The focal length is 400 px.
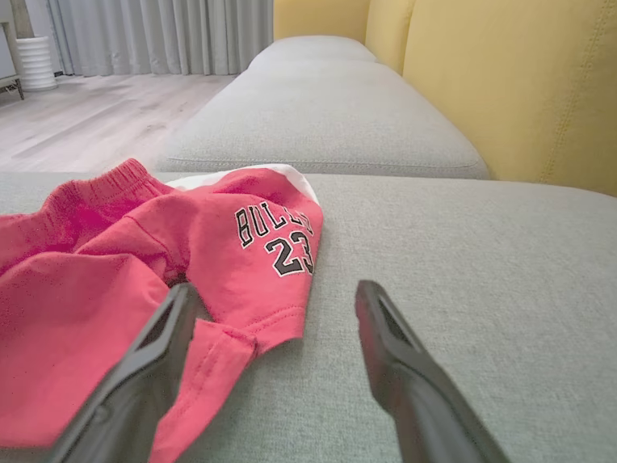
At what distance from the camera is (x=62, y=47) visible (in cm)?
347.6

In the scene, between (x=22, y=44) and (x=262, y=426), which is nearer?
(x=262, y=426)

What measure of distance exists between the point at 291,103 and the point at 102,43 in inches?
138.28

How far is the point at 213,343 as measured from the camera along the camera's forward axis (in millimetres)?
177

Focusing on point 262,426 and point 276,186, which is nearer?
point 262,426

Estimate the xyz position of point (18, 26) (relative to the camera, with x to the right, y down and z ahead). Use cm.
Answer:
(-213.1, -152.3, 281.4)

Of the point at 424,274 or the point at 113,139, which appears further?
the point at 113,139

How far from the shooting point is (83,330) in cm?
18.9

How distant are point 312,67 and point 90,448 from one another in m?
1.31

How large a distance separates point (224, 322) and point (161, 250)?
2.21 inches

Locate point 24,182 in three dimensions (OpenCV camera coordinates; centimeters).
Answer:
(-31.2, -5.5, 41.4)

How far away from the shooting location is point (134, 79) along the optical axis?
336.7cm

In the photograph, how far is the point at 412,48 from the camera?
56.00 inches

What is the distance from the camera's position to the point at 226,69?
11.751 feet

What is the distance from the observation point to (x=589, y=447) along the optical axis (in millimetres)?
183

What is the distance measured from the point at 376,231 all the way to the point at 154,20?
3.82m

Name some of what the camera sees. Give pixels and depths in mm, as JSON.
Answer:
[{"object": "shorts", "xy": [75, 295], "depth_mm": 194}]

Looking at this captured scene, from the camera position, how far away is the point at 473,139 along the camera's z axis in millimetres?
788
